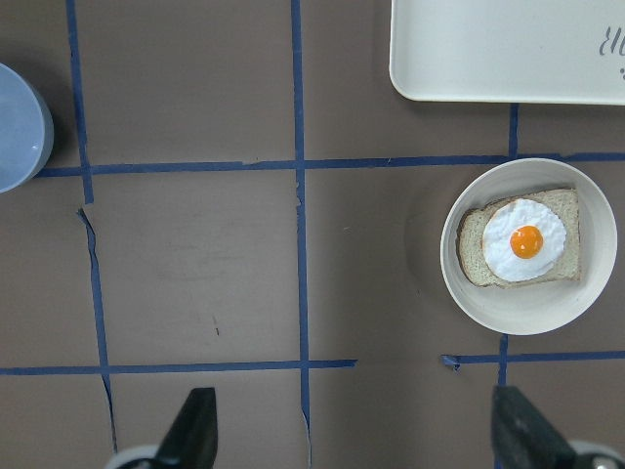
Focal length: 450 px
> Tell me: which way should the gripper move sideways to avoid the bread, left or right?
Left.
> If the plate at <539, 308> is your reference, is the bread up or down in this image?
Up.
> To line the gripper up with the plate at <539, 308> along the image's horizontal axis, should it move left or right?
Right.
> Straight-line from the fingertips, is the egg slice at most 70 cm away?
Yes.
